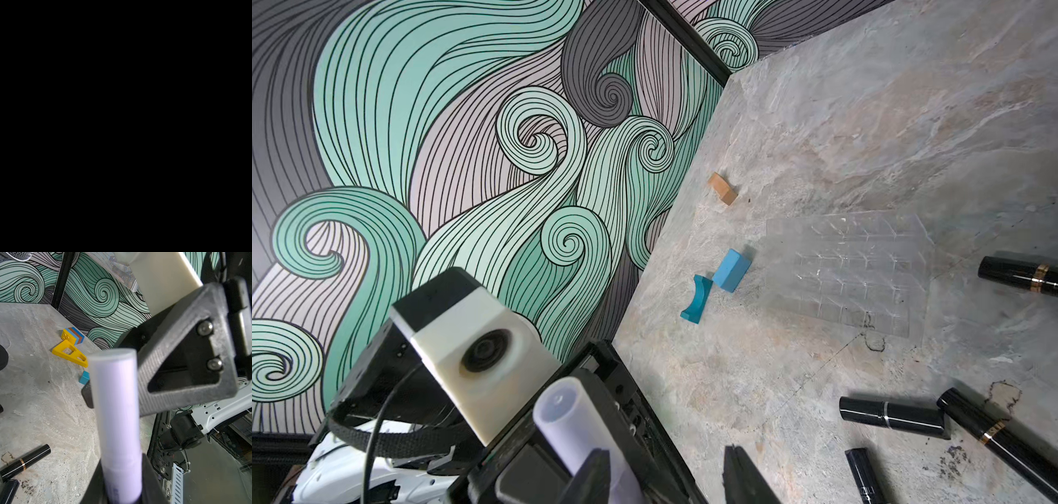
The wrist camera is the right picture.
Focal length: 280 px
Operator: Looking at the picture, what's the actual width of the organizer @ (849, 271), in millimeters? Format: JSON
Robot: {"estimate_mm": 118}
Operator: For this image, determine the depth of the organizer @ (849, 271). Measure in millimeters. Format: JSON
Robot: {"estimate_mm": 311}
